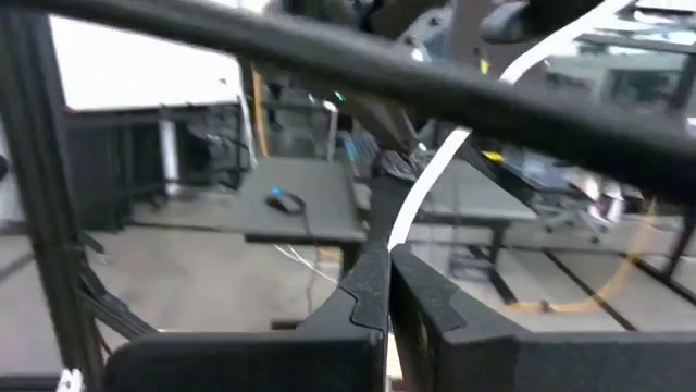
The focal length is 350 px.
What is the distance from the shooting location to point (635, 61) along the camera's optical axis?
327.1 cm

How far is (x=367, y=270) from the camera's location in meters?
0.08

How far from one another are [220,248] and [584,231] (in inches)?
129.17

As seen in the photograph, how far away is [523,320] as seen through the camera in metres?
2.05

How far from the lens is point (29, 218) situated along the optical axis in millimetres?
385

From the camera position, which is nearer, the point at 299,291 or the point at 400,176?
the point at 400,176

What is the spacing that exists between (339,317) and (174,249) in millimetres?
2587

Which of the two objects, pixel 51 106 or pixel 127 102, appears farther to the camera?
pixel 127 102

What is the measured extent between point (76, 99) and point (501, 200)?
2.34 metres

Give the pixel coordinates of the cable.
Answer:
(419, 191)

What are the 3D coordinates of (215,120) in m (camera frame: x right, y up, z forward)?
(-1.248, 0.688, 3.145)

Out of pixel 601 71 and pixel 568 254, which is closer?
pixel 568 254

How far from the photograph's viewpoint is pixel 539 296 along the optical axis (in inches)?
89.97

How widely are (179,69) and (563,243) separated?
3.43m

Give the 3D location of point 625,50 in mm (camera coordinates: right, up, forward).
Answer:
(2504, 1353, 3217)

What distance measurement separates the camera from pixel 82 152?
218.1cm

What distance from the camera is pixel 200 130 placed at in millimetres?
3192

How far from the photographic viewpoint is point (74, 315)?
1.433 ft
